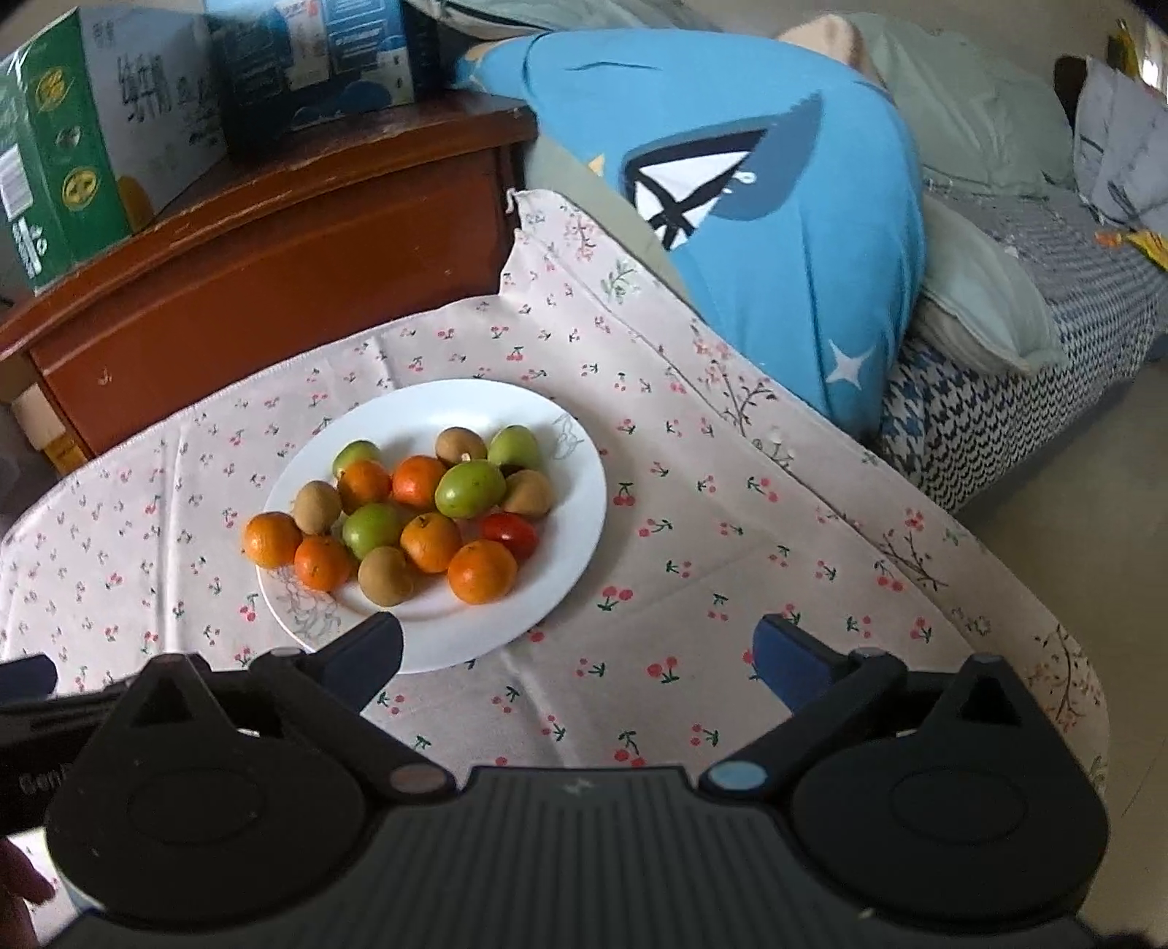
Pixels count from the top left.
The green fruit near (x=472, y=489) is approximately 37 millimeters in width.
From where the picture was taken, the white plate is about 244 millimeters away.
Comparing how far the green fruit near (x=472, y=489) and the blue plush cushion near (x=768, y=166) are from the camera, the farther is the green fruit.
